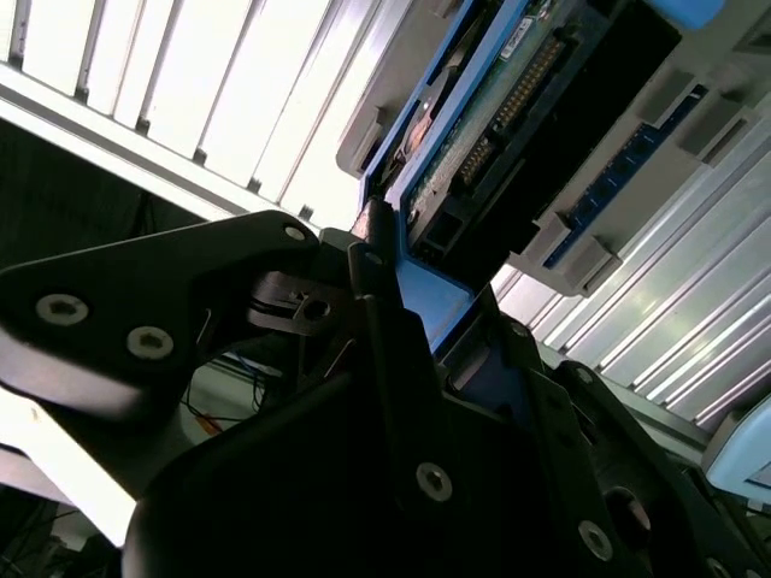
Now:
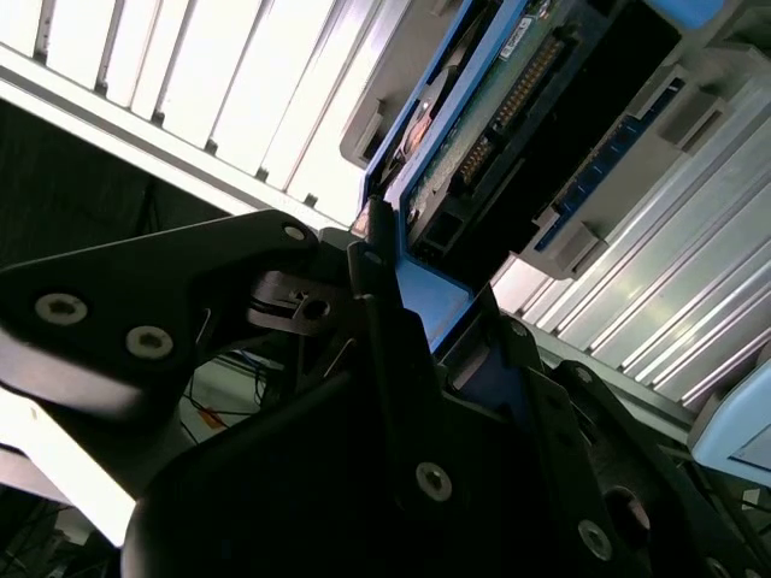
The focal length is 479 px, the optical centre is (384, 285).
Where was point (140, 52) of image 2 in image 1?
[122, 55]
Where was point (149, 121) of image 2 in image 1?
[134, 129]
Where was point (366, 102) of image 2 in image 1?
[365, 109]
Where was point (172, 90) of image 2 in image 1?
[158, 97]
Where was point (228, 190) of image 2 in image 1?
[218, 202]
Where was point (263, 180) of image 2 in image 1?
[255, 191]
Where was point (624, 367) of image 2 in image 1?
[636, 386]
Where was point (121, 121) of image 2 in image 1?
[102, 129]
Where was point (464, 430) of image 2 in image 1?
on the gripper
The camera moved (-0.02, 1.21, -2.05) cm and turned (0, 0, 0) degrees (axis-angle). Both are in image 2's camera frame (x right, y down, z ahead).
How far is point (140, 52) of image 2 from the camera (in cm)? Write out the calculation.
Match in image 1: (122, 55)
Lens distortion: small
With the camera's turn undone = (122, 55) rotated by (0, 0, 0) degrees = (122, 55)
Shift in x = 122 − 140 = -18 px
Pixels from centre = 122 − 384 = -262 px
Depth = (focal length × move right − pixels from centre × move ahead) / shift = (479 × (-0.02) − (-262) × (-2.05)) / (-18) = (-9.58 − 537.1) / (-18) = -546.68 / (-18) = 30.4 cm
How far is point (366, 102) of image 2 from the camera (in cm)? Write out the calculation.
Match in image 1: (365, 109)
Lens distortion: small
With the camera's turn undone = (365, 109) rotated by (0, 0, 0) degrees = (365, 109)
Shift in y = 109 − 102 = 7 px, too small to triangulate
Depth by eye ≈ 31.4 cm
